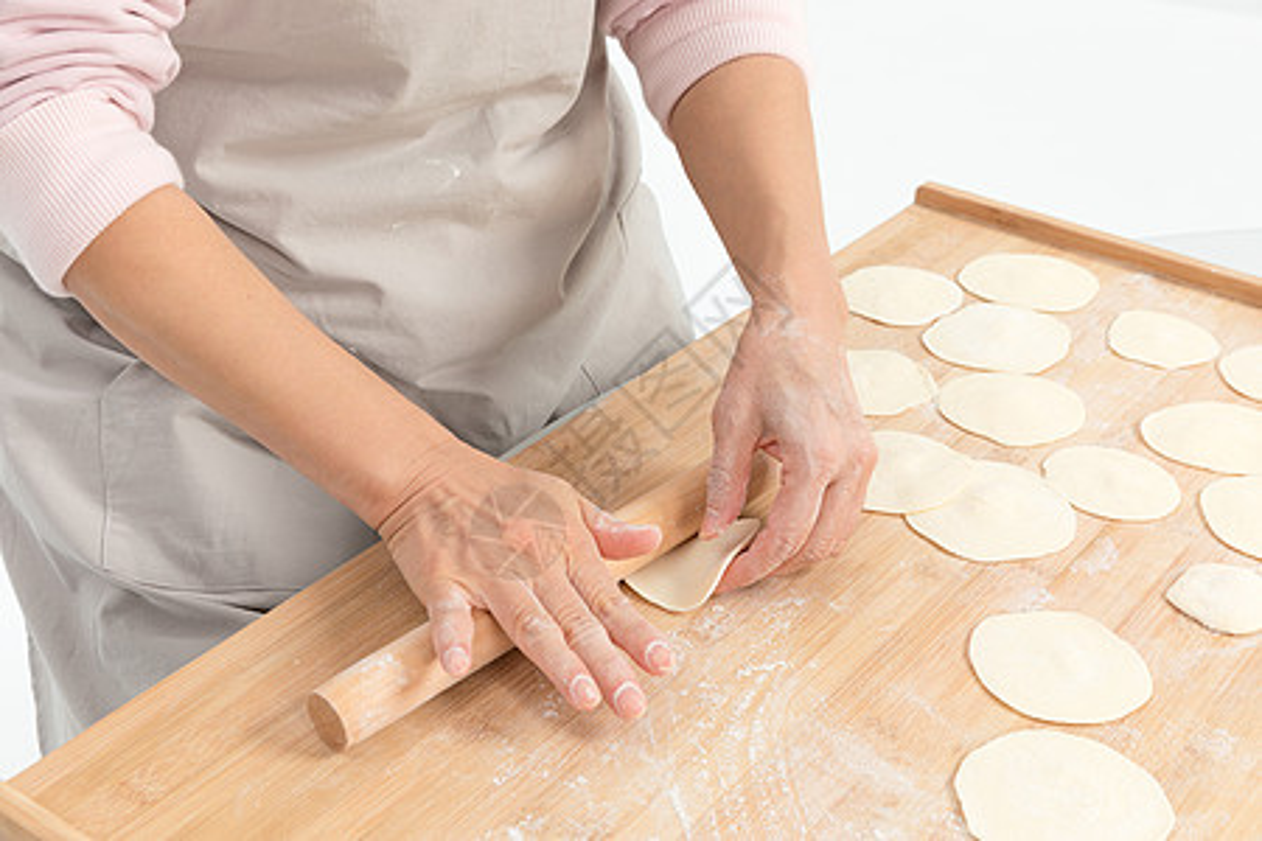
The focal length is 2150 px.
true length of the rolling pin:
25.4 cm.
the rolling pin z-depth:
105.2 cm.
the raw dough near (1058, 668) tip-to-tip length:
9.6 cm.
